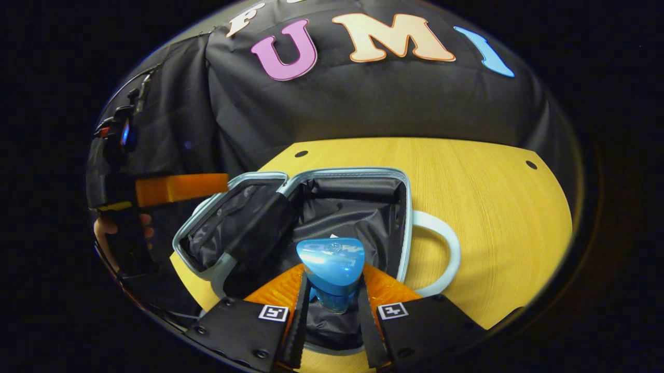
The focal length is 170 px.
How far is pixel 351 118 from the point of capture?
578mm

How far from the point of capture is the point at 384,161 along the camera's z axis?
1.504ft

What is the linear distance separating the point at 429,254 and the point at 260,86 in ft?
2.837

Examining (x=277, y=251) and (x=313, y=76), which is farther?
(x=313, y=76)

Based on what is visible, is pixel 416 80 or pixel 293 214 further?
pixel 416 80

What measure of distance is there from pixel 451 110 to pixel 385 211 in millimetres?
503

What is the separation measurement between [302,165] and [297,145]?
8.64 inches

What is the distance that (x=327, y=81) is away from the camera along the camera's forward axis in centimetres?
48.2

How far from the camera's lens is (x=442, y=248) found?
212 millimetres

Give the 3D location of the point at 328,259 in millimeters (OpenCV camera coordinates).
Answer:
(-2, 49, 97)

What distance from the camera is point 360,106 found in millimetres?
528

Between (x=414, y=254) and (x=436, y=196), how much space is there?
15.9 cm

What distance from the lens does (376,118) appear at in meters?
0.547

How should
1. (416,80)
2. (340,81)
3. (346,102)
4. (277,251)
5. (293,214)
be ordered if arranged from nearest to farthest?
(277,251)
(293,214)
(416,80)
(340,81)
(346,102)

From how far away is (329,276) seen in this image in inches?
3.54

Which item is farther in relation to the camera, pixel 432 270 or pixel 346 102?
pixel 346 102

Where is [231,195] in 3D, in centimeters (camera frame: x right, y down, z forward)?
(-27.9, 1.5, 40.1)

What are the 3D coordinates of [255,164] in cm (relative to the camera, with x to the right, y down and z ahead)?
(-44.4, -17.4, 88.6)

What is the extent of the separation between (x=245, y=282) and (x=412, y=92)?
72.9cm

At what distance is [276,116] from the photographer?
0.650m

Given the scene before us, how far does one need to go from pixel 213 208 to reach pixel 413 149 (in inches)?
24.54

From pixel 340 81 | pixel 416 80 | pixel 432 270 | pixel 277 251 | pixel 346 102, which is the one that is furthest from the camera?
pixel 346 102

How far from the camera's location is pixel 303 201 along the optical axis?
36.2cm
